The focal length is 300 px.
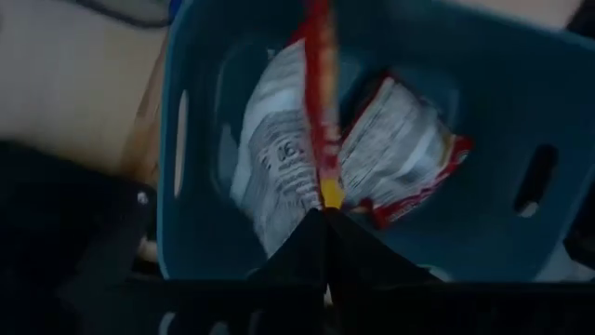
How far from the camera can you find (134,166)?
0.25 meters

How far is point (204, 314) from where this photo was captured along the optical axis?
0.04 meters

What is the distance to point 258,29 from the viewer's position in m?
0.22

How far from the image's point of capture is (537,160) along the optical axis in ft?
0.74

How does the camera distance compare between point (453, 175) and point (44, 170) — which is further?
point (453, 175)

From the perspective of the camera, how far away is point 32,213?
230mm

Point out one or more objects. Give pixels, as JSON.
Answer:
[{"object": "red-and-silver noodle packet", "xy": [320, 102]}]

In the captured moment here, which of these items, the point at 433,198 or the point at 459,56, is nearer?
the point at 459,56

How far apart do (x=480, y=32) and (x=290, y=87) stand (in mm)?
136

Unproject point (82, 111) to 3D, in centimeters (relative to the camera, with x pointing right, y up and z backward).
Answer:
(-16.8, 4.6, -23.0)

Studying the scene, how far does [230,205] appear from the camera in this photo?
0.25 meters

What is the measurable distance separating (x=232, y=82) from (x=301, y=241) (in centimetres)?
19.4

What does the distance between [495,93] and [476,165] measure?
62 mm

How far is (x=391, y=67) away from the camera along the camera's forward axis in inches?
10.01

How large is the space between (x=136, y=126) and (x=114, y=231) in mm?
89

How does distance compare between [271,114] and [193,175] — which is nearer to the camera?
[271,114]

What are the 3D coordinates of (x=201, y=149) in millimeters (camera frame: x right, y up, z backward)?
(-78, 16, -238)

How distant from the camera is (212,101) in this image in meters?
0.24
